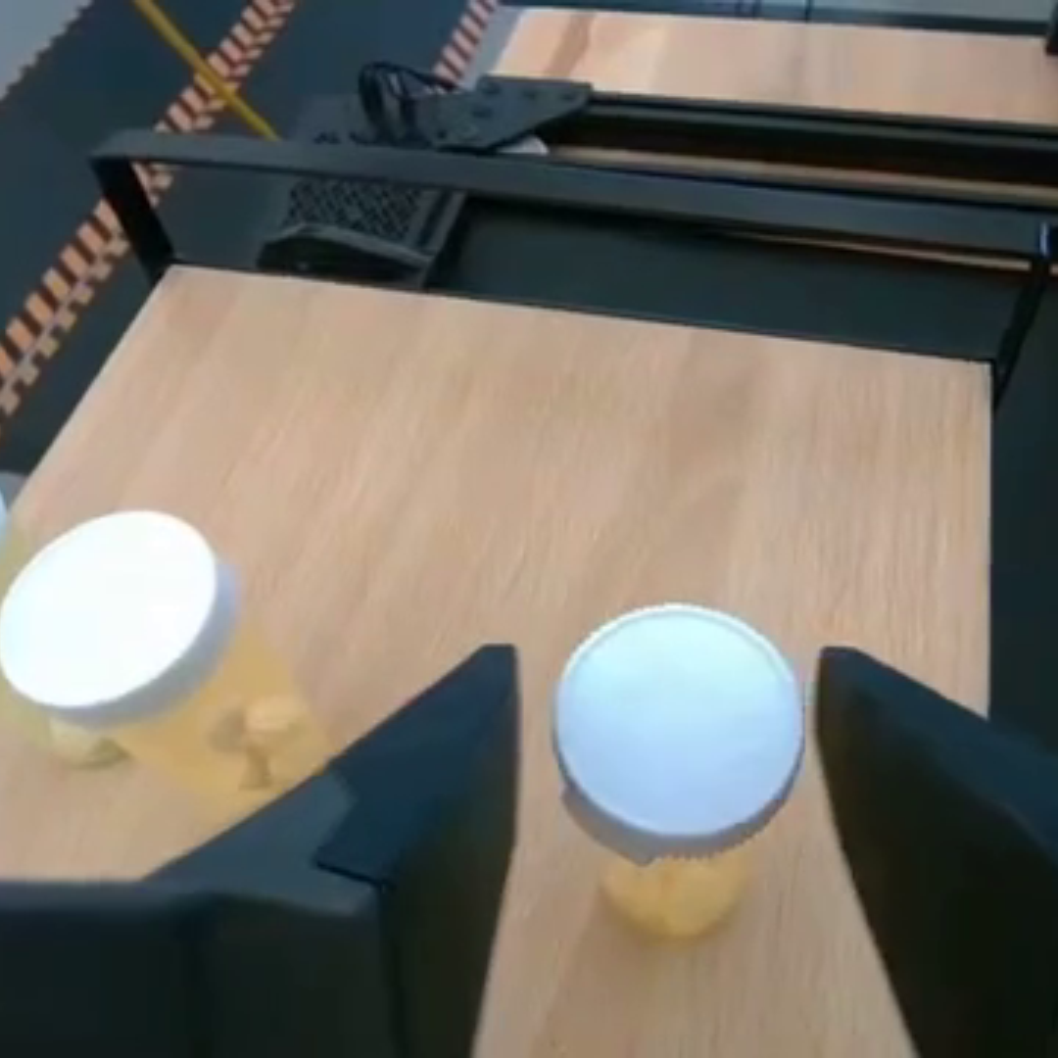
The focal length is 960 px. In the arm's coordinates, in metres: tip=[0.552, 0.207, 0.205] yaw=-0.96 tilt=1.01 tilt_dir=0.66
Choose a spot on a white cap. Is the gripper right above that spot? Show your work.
White cap: at (677, 689)
Going straight down, the gripper lands at: (665, 704)
Error right in the picture ≈ 0.001 m
Error up in the picture ≈ -0.002 m
Picture right, in the arm's axes = (cos(yaw), sin(yaw)) = (cos(-0.96), sin(-0.96)) = (0.574, -0.819)
Picture up, in the arm's axes = (-sin(yaw), cos(yaw)) = (0.819, 0.574)
Move = error right · picture right + error up · picture up = 0.001 · (0.574, -0.819) + (-0.002) · (0.819, 0.574) = (-0.001, -0.002) m
Target = tip + move = (0.552, 0.207) + (-0.001, -0.002) = (0.551, 0.205) m
Distance to move = √((-0.001)² + (-0.002)²) = 0.002 m
Lined up (within 0.02 m)? 0.002 < 0.02, so yes
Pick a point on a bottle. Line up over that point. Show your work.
Bottle: at (130, 650)
Going straight down, the gripper lands at: (665, 704)
Error right in the picture ≈ -0.060 m
Error up in the picture ≈ 0.004 m
Picture right, in the arm's axes = (cos(yaw), sin(yaw)) = (cos(-0.96), sin(-0.96)) = (0.574, -0.819)
Picture up, in the arm's axes = (-sin(yaw), cos(yaw)) = (0.819, 0.574)
Move = error right · picture right + error up · picture up = -0.060 · (0.574, -0.819) + 0.004 · (0.819, 0.574) = (-0.031, 0.051) m
Target = tip + move = (0.552, 0.207) + (-0.031, 0.051) = (0.521, 0.258) m
Distance to move = √((-0.031)² + 0.051²) = 0.060 m
Lined up already (within 0.02 m)? 0.060 ≥ 0.02, so no
